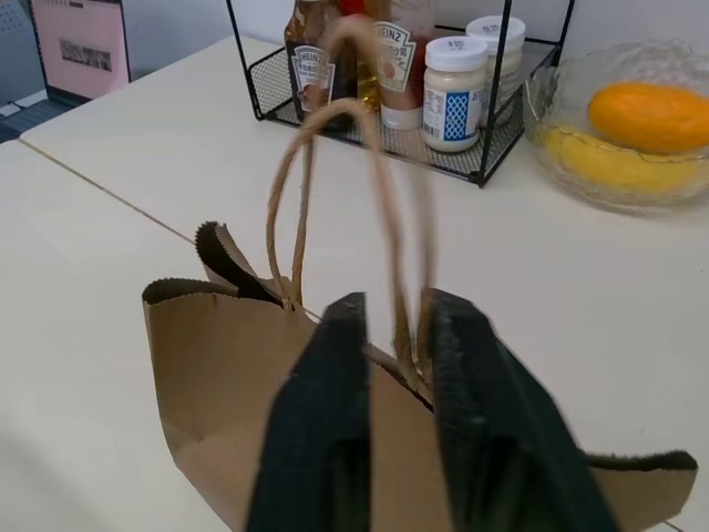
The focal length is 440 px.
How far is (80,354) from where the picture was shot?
0.32 metres

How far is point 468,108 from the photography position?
416 millimetres

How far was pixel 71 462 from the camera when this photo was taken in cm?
25.8

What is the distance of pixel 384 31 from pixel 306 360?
439 millimetres

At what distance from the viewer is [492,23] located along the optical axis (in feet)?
1.41

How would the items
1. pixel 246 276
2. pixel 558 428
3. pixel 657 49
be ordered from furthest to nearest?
pixel 657 49 > pixel 246 276 > pixel 558 428

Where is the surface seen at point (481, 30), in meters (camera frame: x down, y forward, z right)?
(-0.232, 0.424, 0.130)

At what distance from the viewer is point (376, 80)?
48.9 cm

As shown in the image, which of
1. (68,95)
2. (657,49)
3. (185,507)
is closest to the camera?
(185,507)

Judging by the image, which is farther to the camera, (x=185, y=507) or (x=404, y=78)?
(x=404, y=78)

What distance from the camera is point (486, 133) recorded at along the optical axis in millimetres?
371

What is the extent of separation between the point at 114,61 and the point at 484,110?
2.541 ft

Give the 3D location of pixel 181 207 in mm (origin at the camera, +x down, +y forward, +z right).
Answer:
(-58, 430, -165)

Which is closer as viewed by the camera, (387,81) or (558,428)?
(558,428)

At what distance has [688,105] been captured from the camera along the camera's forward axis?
1.242 feet

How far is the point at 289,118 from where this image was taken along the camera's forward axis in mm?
539

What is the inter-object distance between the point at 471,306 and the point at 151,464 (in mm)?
243

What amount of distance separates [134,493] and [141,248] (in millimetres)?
218

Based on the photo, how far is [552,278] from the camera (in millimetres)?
330

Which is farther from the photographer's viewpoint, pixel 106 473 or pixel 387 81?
pixel 387 81

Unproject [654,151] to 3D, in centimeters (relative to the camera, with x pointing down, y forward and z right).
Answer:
(-10.7, 39.9, 28.3)

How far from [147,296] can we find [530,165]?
384 millimetres

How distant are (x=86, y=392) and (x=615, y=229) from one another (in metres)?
0.42
